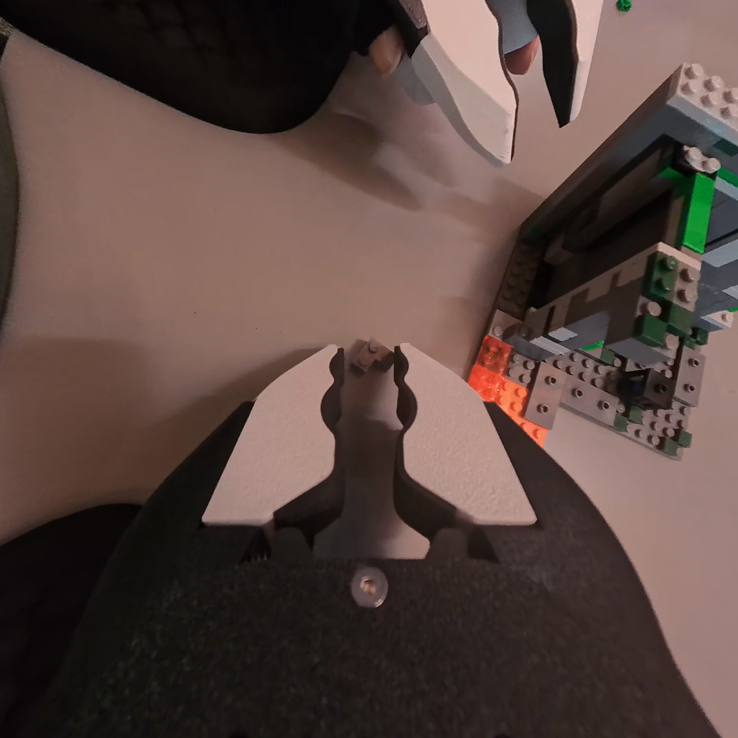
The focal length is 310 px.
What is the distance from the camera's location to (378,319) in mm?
160

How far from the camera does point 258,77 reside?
0.509ft

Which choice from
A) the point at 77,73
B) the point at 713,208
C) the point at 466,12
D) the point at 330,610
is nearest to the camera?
the point at 330,610

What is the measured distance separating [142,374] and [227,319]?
0.142ft

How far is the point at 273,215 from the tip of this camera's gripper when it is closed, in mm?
88

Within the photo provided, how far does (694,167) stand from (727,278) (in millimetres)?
77

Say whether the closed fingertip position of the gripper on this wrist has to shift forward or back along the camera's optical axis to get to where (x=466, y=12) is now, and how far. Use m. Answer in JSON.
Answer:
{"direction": "back", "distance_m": 0.040}

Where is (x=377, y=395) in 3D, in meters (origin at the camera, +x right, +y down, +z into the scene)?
(0.004, 0.013, 0.153)

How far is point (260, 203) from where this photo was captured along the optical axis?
0.161 m

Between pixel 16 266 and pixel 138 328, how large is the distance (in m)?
0.057

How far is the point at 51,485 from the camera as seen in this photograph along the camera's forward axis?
12.4 centimetres

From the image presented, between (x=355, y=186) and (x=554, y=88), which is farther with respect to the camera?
(x=355, y=186)

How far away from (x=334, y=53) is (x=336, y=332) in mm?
158

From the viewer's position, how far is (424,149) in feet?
0.604

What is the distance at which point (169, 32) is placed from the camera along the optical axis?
0.148 m

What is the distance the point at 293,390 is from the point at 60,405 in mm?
110

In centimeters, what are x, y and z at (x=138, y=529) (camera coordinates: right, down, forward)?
(-4.5, 3.2, 6.1)

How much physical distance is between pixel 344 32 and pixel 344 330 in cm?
17.3

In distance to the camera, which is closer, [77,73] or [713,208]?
[713,208]

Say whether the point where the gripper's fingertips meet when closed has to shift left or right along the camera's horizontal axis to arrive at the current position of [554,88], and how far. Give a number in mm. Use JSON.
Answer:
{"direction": "right", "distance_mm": 77}

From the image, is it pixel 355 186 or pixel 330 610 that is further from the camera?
pixel 355 186

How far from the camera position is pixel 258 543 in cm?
6.2

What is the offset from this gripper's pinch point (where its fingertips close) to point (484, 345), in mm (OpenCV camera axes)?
(60, -4, 18)

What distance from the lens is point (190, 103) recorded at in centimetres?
15.7

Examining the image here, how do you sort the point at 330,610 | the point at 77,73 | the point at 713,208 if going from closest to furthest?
1. the point at 330,610
2. the point at 713,208
3. the point at 77,73

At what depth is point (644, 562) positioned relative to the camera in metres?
0.160

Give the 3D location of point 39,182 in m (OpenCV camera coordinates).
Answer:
(-0.154, -0.087, 0.144)
